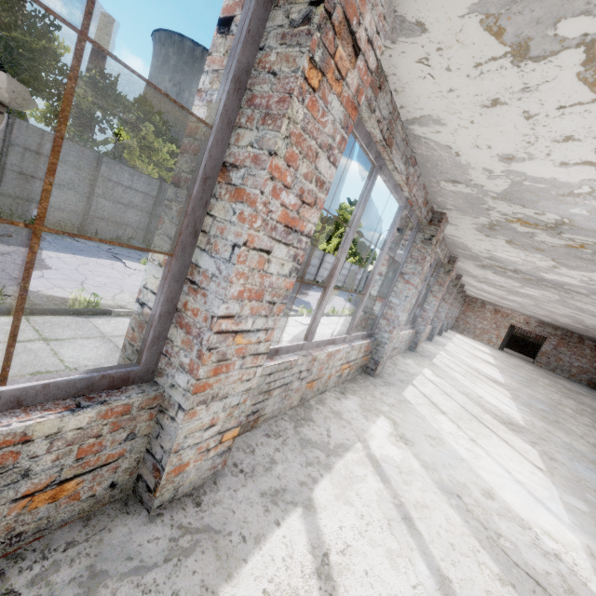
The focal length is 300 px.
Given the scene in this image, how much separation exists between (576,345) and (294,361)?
27.4 meters

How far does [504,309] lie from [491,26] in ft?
88.5

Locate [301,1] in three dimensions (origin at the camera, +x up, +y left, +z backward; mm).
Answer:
(1367, -15, -1373)

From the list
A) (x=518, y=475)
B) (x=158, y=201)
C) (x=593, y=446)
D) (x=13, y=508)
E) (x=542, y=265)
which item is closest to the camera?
(x=13, y=508)

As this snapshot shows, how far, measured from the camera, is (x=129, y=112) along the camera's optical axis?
17.8 m

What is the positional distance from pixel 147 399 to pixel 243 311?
2.32 ft

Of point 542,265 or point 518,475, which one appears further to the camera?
point 542,265

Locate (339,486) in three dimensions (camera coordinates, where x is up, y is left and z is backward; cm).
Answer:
(-159, -35, -252)

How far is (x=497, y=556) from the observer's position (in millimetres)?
2414

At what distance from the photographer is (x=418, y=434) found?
13.1ft

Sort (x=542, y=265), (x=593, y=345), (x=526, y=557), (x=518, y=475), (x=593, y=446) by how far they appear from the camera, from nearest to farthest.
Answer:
(x=526, y=557)
(x=518, y=475)
(x=542, y=265)
(x=593, y=446)
(x=593, y=345)

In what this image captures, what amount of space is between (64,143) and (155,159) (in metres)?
8.06

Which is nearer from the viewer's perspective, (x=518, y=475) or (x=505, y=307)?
(x=518, y=475)

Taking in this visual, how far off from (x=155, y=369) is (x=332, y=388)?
3135 millimetres

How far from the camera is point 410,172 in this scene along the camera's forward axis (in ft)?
11.6

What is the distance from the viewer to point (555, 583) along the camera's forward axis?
236 centimetres

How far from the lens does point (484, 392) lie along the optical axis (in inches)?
305

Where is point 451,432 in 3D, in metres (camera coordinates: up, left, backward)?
(-2.02, -2.30, -4.46)

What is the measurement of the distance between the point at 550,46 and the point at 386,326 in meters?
4.37

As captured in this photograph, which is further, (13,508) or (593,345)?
(593,345)

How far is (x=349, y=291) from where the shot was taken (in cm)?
4244

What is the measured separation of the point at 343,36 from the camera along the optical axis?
148 cm

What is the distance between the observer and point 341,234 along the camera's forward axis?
40344mm
